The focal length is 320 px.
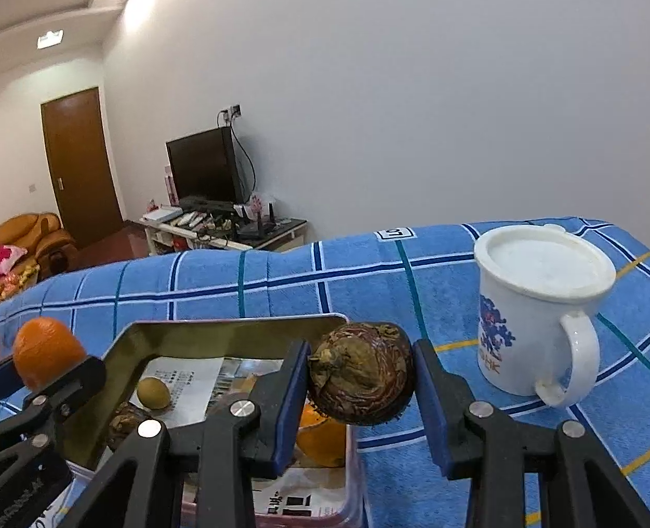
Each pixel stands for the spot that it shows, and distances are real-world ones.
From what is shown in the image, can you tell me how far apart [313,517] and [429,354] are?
8.5cm

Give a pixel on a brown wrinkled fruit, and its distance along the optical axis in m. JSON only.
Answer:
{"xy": [361, 386], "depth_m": 0.099}

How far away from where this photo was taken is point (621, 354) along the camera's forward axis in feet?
0.53

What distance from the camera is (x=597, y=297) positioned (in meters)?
0.13

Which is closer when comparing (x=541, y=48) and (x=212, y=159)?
(x=541, y=48)

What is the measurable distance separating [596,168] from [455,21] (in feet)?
2.31

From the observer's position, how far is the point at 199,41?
5.344ft

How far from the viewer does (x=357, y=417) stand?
0.10 meters

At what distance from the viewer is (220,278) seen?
0.30m

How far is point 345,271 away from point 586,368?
21.0 centimetres

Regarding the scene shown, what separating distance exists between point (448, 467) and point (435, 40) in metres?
1.25

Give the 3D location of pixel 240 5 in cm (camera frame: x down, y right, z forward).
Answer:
(-145.3, -52.9, 132.2)

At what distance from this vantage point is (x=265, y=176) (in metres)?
1.71

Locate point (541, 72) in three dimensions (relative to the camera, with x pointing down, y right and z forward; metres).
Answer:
(-0.630, 0.680, 0.714)

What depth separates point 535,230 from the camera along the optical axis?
0.20 metres

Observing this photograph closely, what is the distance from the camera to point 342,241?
12.24 inches

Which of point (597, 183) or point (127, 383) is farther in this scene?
point (597, 183)
